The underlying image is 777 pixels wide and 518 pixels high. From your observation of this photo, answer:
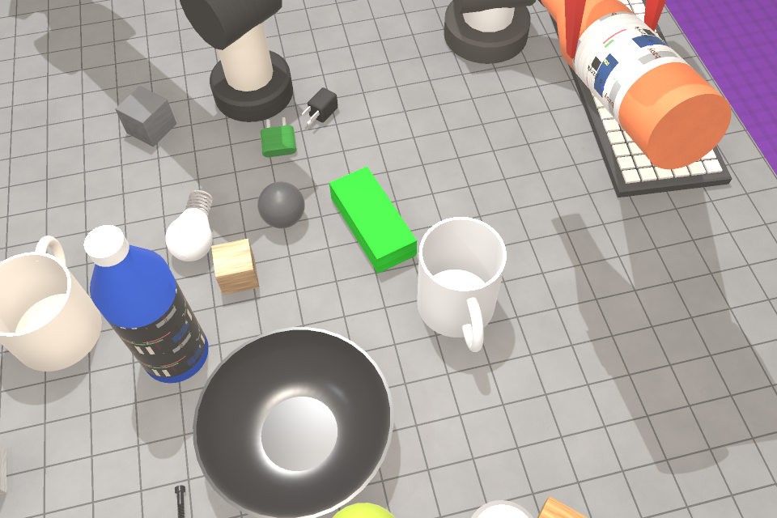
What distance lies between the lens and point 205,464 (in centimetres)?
63.1

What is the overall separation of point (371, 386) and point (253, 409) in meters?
0.116

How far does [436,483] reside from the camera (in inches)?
26.07

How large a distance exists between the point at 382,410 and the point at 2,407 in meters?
0.371

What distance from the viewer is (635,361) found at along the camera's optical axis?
721 millimetres

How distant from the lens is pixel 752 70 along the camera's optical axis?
75.15 inches

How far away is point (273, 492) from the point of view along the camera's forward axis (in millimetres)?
650

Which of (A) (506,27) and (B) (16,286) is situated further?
(A) (506,27)

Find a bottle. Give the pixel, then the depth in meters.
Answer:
(145,306), 0.594 meters

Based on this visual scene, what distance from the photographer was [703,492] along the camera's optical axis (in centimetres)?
65.4

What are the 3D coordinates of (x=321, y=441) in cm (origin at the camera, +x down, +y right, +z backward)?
(17.0, -6.2, -68.0)

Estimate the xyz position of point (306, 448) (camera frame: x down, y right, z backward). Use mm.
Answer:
(176, -76, -677)

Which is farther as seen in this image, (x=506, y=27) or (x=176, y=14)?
(x=176, y=14)

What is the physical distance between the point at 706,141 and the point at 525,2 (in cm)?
44.6

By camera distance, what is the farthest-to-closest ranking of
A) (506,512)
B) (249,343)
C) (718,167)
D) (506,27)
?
1. (506,27)
2. (718,167)
3. (249,343)
4. (506,512)

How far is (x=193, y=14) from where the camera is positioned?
786 mm

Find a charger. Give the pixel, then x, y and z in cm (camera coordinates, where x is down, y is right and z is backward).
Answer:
(321, 106), at (-18.2, -8.0, -86.9)

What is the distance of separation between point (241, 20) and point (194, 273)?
0.892ft

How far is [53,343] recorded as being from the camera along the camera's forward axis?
27.04 inches
